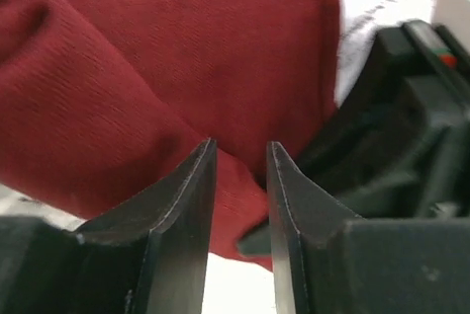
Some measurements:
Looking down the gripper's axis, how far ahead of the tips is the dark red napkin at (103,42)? Still 1.9 cm.
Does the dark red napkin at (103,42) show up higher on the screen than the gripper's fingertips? Yes.
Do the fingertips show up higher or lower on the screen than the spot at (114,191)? The fingertips are higher in the photo.
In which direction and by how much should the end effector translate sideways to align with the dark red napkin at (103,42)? About 4.6 cm left, I think.
